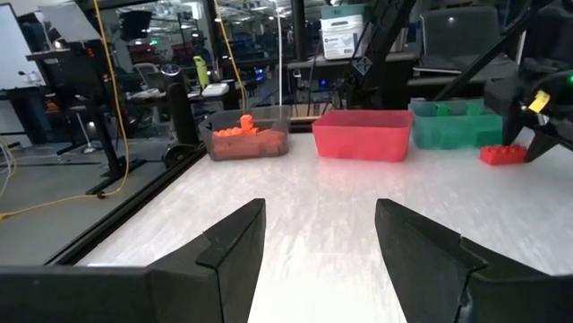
<question>Next: the brick located at 501,154 or the point at 539,112, which is closer to the camera?
A) the brick located at 501,154 B) the point at 539,112</question>
<answer>B</answer>
<question>Relative to the camera, is the point at 355,259 nearer than the point at 228,105?
A) Yes B) No</question>
<answer>A</answer>
<question>Identify whichever of the point at 252,47 and the point at 115,193 lies farther from the camera.
A) the point at 115,193 B) the point at 252,47</question>
<answer>B</answer>
<question>The brick located at 501,154 is how far from the point at 355,259?
A) 0.62 meters B) 0.34 meters</question>
<answer>B</answer>
<question>Does the point at 105,211 or the point at 416,173 sit farther from the camera?
A) the point at 105,211 B) the point at 416,173</question>
<answer>A</answer>
